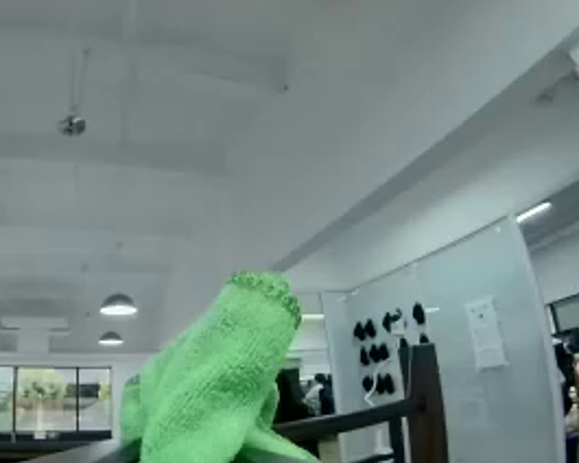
Of the spot at (344, 215) and the spot at (162, 258), the more remote from the camera is the spot at (162, 258).
Of the spot at (175, 298) and the spot at (123, 173), the more remote from the camera is the spot at (175, 298).
The spot at (175, 298) and the spot at (193, 223) are 1.6 m apart.
The spot at (193, 223) is at a depth of 4.8 m.
The estimated depth of the spot at (372, 381) from the camera is 4.3 m.
Measured from the camera, the spot at (479, 265) is 3.5 m away.
